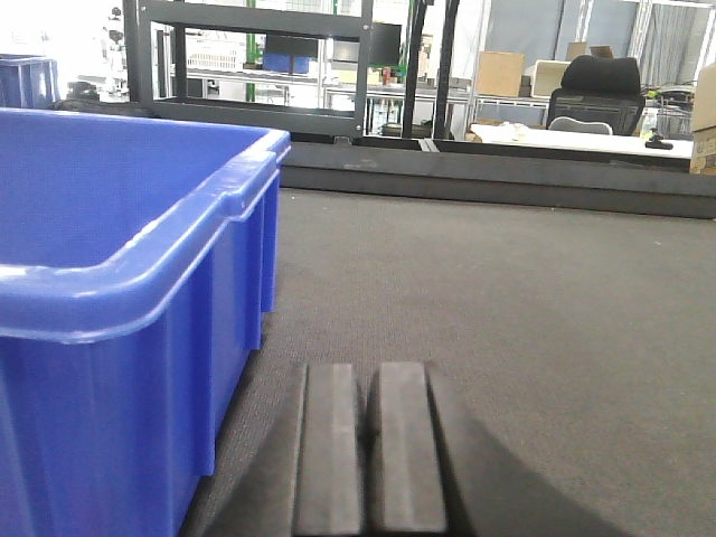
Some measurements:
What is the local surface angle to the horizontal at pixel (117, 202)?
approximately 87 degrees
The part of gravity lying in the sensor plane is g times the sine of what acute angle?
approximately 68 degrees
